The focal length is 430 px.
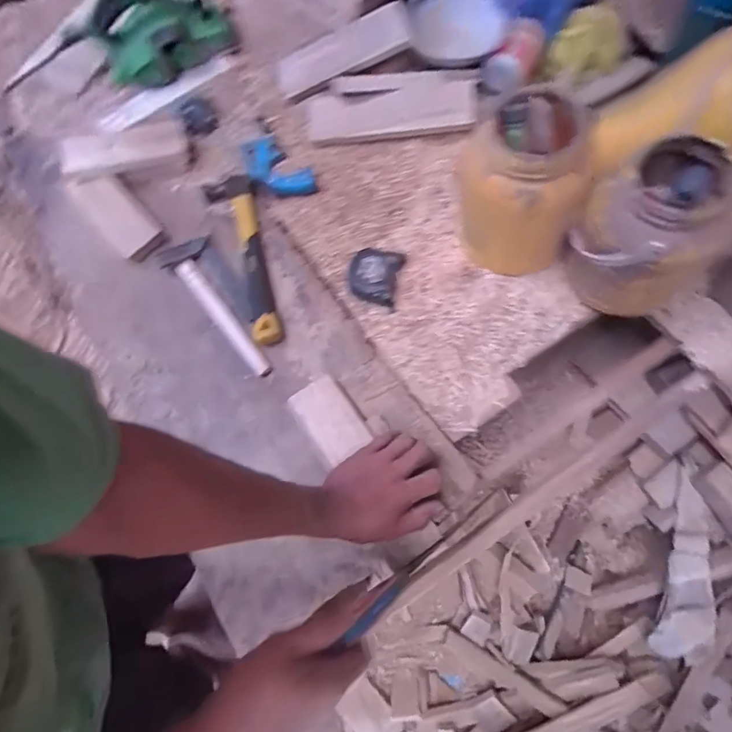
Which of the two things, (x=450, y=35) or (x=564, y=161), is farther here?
(x=450, y=35)

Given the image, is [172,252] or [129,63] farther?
[129,63]

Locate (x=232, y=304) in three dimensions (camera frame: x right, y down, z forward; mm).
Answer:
(-210, -97, 684)

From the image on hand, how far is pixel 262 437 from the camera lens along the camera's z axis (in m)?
0.610

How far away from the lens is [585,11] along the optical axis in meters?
0.678

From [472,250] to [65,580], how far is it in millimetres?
664

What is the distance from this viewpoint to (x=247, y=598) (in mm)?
544

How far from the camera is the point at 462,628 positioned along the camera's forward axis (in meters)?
0.931

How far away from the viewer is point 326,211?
745 mm

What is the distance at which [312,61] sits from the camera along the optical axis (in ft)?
2.460

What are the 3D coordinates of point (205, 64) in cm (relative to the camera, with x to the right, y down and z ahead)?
(-30.0, -56.6, 81.5)

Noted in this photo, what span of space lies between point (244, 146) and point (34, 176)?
46.2cm

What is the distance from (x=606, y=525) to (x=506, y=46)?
1034 millimetres

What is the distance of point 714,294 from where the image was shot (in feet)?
1.852

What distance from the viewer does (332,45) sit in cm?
73.9

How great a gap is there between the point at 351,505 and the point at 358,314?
1.012 ft

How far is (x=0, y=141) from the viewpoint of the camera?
0.860 metres

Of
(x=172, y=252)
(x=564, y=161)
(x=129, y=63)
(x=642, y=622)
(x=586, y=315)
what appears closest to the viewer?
(x=564, y=161)

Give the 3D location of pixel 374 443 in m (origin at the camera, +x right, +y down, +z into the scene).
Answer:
(0.012, 0.097, 0.531)

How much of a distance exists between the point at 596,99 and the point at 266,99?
57.0 cm

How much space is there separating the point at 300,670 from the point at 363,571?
191 millimetres

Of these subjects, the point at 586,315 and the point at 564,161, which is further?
the point at 586,315

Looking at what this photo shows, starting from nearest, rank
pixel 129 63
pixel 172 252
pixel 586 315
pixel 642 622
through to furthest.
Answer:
pixel 586 315
pixel 172 252
pixel 129 63
pixel 642 622
